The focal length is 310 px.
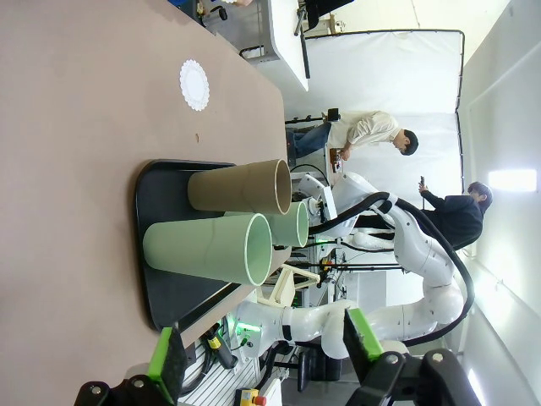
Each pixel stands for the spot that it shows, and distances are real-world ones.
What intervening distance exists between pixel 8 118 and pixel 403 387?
0.32 metres

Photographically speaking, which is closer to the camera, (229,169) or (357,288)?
(229,169)

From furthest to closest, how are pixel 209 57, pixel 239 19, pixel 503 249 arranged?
1. pixel 503 249
2. pixel 239 19
3. pixel 209 57

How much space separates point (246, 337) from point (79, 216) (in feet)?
2.32

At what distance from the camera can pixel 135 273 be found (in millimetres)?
369

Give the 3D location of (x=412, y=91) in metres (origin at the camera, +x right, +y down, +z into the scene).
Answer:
(1.509, -1.203, 2.749)

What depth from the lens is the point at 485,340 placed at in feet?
9.16

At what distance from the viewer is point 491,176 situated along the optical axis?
291.3 centimetres

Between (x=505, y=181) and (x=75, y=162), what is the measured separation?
366.4 cm

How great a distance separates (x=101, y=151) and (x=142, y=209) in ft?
0.33

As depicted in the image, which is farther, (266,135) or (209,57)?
(266,135)

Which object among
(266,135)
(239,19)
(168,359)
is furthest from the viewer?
(239,19)

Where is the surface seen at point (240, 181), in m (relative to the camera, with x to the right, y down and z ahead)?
(-0.035, -0.039, 0.435)

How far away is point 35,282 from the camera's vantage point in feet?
0.73

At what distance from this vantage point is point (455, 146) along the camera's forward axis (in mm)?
2967

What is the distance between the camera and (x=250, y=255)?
0.39m

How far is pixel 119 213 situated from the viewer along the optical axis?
13.58 inches

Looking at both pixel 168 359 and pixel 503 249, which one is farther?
pixel 503 249

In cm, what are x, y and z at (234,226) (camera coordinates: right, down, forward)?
(-3.3, 1.9, 33.0)

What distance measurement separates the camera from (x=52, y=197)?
0.25m

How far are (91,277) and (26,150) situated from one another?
0.15 metres

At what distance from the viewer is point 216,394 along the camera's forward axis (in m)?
0.84

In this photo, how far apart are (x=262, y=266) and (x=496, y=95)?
369.7cm
